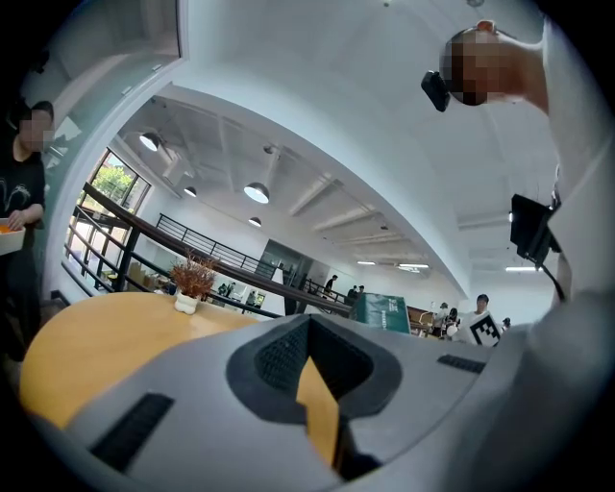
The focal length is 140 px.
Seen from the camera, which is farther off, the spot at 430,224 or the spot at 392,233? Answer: the spot at 392,233
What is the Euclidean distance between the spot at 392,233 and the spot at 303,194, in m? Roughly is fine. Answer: about 3.1 metres
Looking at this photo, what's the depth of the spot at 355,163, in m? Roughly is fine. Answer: about 1.1 metres
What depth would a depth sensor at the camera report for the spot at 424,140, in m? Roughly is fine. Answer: about 1.5 metres
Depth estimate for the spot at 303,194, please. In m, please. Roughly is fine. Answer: about 4.3 metres
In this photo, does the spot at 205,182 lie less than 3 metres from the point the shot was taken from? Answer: no
